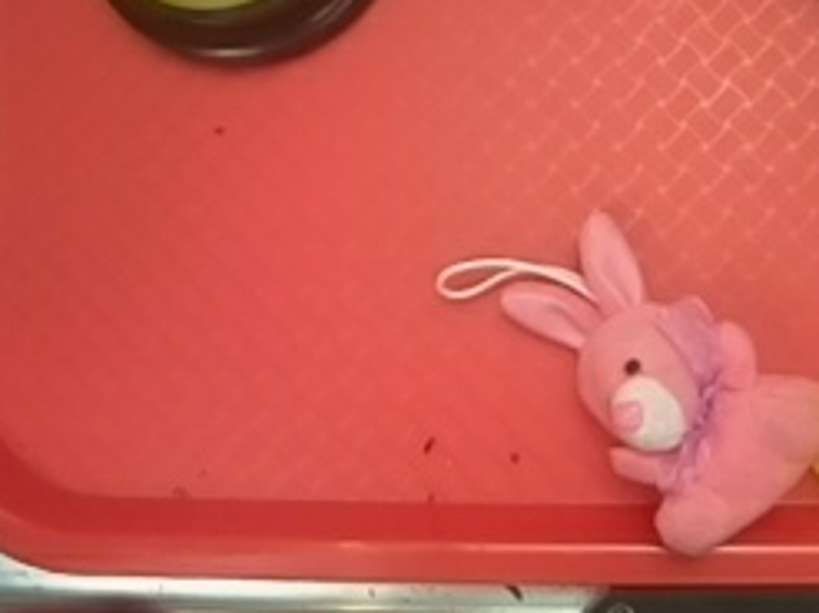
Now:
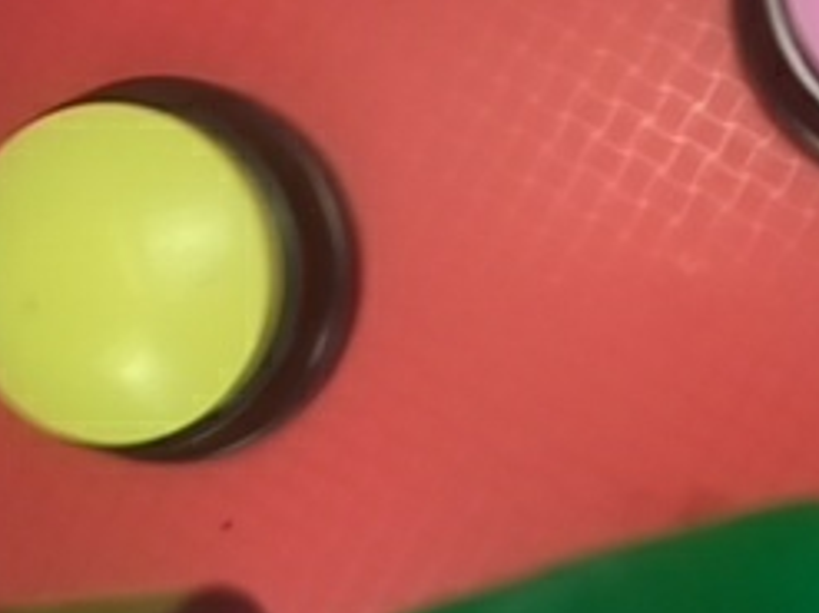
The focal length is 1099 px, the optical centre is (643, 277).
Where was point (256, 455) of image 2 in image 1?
[263, 77]
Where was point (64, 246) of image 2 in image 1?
out of view
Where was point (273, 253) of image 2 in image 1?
out of view
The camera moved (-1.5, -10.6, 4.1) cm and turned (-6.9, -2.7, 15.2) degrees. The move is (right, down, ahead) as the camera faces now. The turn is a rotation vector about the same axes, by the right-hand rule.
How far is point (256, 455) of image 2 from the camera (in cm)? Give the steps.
In image 1: (263, 77)
Lens distortion: small
With the camera's turn undone = (263, 77) rotated by (6.9, 2.7, -15.2) degrees = (255, 45)
Shift in y = 45 - 455 = -410 px
Pixels from centre = 45 - 277 = -232 px
Depth = (focal length * move down - pixels from centre * move ahead) / shift = (1099 * (-10.6) - (-232) * 4.1) / (-410) = (-11649.4 - (-951.2)) / (-410) = -10698.2 / (-410) = 26.1 cm
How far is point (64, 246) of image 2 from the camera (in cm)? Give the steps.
In image 1: out of view, so can't triangulate
Depth ~ 22.0 cm
